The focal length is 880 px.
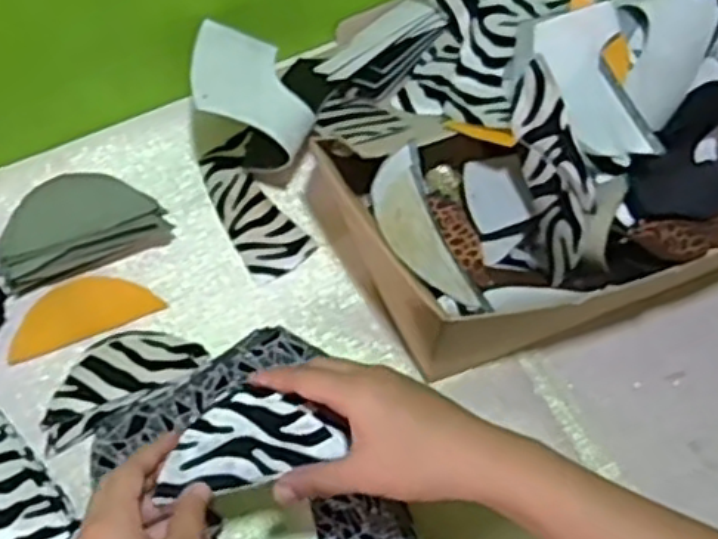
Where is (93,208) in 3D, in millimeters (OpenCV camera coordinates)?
(-194, -44, 623)

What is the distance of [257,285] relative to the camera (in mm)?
642

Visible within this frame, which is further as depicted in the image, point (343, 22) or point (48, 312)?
point (343, 22)

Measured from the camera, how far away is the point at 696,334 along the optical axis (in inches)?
25.10

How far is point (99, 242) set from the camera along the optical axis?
625 millimetres

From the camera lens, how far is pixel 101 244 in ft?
2.054

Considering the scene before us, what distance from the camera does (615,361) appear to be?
2.070 ft

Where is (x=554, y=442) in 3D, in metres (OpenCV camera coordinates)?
(0.131, 0.117, 0.612)

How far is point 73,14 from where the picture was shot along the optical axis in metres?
0.570

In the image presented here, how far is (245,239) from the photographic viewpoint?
0.654m

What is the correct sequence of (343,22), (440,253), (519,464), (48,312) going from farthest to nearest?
(343,22) > (48,312) > (440,253) > (519,464)

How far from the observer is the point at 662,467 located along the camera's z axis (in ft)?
1.993

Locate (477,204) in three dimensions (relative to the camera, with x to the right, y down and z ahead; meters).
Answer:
(0.084, -0.047, 0.639)

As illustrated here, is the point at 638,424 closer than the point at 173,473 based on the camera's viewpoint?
No

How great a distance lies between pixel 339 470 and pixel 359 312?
0.196 m

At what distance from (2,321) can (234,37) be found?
0.270 m

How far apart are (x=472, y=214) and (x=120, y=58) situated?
28.0cm

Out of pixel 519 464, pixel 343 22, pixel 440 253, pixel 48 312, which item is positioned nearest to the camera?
pixel 519 464

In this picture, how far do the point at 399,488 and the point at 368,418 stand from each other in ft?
0.123

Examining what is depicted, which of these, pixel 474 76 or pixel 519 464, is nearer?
pixel 519 464

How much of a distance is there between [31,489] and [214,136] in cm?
30.2

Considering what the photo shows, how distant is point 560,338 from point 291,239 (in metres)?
0.205

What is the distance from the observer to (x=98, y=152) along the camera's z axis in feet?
2.242
